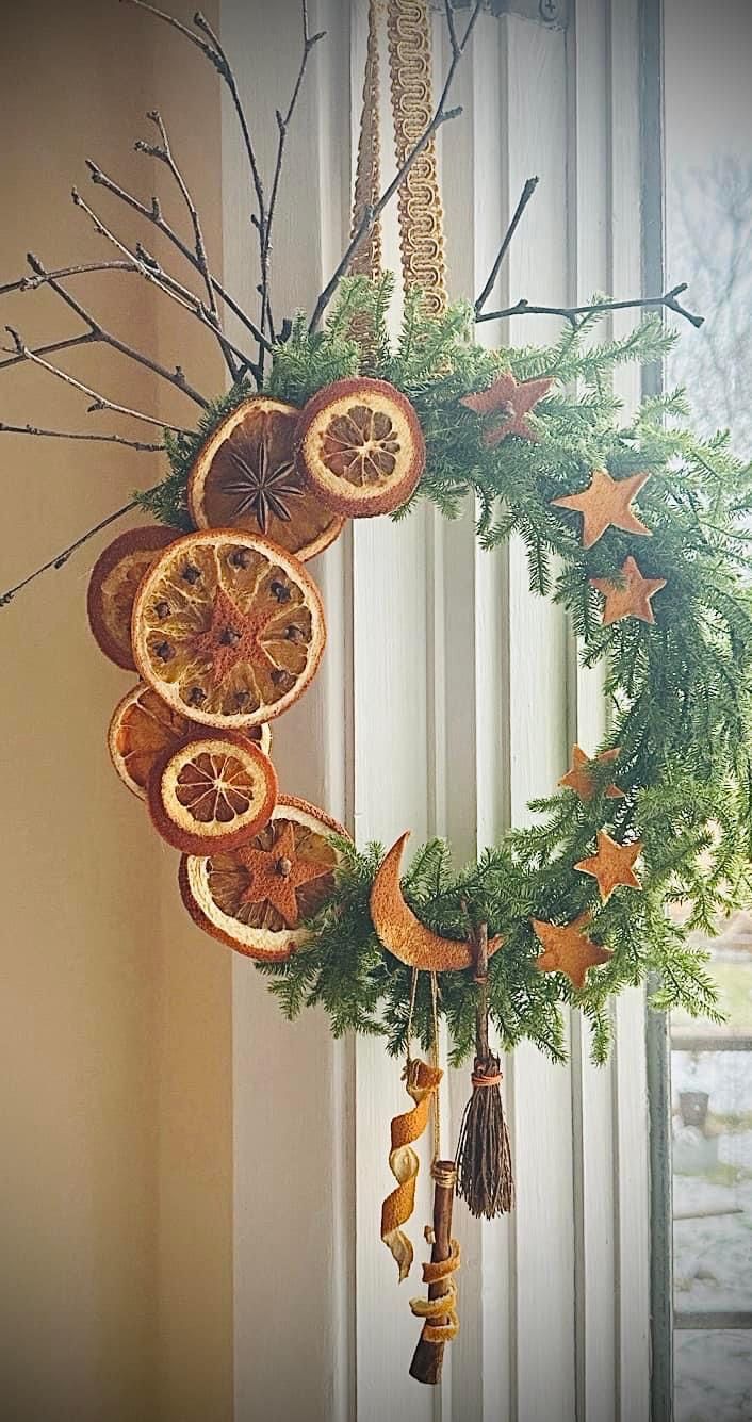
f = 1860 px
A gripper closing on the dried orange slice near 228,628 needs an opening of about 7.3cm.
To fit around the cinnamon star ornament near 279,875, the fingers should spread 3.9cm.
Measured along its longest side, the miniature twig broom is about 11.1cm.
